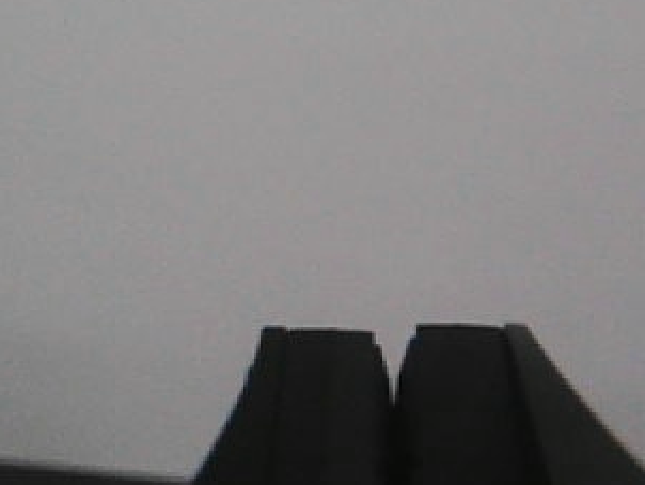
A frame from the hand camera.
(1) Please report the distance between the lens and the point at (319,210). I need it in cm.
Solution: 80 cm
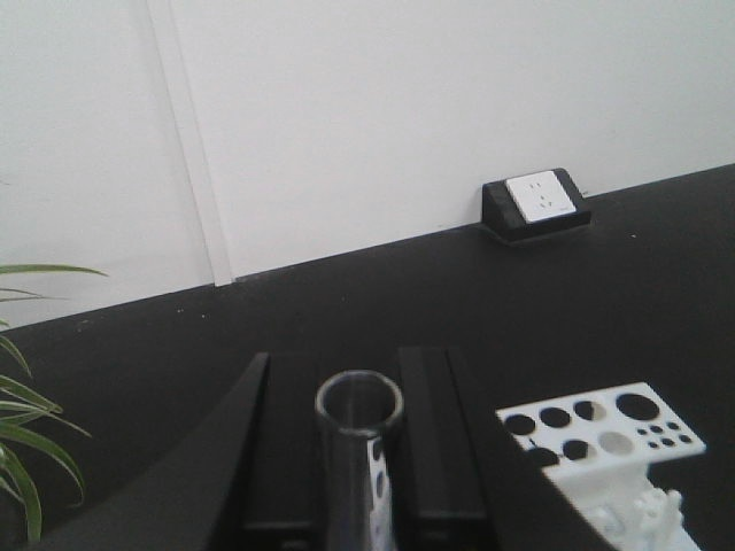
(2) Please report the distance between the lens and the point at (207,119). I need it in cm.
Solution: 74 cm
